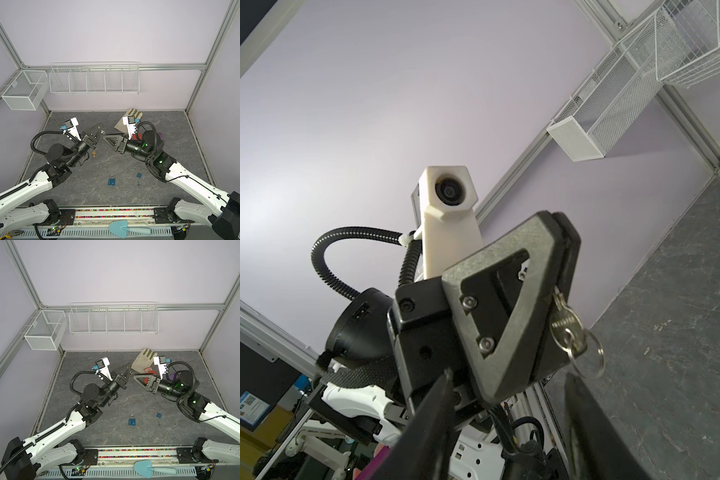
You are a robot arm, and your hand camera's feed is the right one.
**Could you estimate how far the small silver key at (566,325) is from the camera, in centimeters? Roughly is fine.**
11

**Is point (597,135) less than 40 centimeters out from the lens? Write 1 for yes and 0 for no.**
0

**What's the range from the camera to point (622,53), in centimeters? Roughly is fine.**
60

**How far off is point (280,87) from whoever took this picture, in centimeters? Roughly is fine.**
63

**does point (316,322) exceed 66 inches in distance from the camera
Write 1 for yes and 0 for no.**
0

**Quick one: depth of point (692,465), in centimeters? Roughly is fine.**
35

